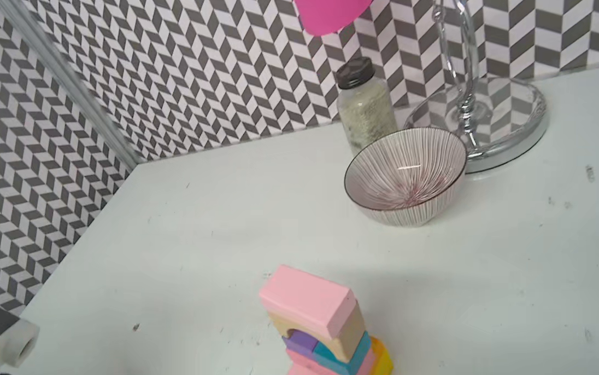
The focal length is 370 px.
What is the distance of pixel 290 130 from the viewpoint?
2.194 ft

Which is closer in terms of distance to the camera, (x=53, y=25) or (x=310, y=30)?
(x=310, y=30)

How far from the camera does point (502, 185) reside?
39.3 cm

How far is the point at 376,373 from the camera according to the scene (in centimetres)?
27.0

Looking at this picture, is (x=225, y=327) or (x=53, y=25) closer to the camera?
(x=225, y=327)

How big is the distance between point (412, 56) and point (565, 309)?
359 millimetres

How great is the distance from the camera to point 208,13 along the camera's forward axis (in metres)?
0.57

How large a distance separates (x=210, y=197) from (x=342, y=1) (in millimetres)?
329

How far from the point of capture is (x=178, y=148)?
777 millimetres

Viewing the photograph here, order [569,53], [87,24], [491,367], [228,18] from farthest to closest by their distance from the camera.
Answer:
[87,24] > [228,18] > [569,53] > [491,367]

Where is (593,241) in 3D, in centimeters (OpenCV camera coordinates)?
(22.7, 4.1, 31.8)

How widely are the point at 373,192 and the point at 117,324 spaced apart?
14.73 inches

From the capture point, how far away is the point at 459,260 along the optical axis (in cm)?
34.7

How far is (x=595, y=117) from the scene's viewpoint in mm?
413

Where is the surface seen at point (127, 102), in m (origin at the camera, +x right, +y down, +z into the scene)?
(-0.355, -0.163, 0.736)

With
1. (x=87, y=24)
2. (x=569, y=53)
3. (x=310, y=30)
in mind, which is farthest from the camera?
(x=87, y=24)

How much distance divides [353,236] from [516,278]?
0.15 meters

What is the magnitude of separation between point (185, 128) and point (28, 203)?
35.8 centimetres

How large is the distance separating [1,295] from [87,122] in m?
0.40

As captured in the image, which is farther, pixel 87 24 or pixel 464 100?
pixel 87 24

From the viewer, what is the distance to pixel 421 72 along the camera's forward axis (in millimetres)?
554

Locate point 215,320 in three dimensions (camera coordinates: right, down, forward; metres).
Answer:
(-0.096, 0.145, 0.399)

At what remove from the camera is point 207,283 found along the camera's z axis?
1.474 ft
